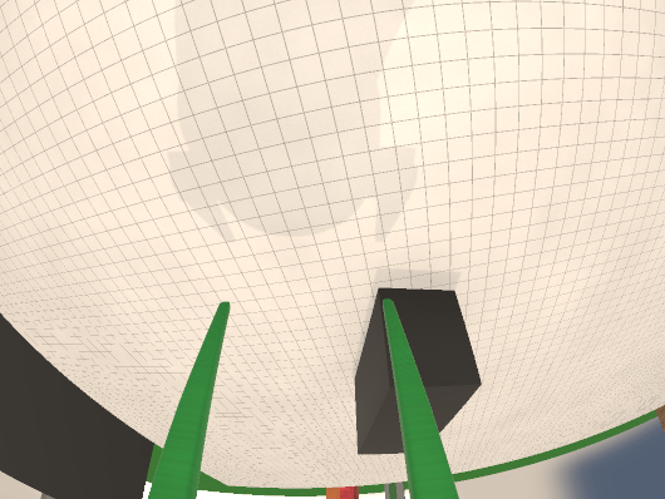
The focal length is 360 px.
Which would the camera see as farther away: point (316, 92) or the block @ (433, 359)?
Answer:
The block @ (433, 359)
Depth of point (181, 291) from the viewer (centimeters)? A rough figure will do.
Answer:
~19 centimetres
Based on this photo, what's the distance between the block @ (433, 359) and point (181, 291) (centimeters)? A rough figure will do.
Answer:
~14 centimetres
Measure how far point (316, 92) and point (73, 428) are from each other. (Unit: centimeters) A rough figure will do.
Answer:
~62 centimetres
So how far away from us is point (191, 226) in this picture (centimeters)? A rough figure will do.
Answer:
~16 centimetres
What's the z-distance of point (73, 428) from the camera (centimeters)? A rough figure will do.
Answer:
~43 centimetres
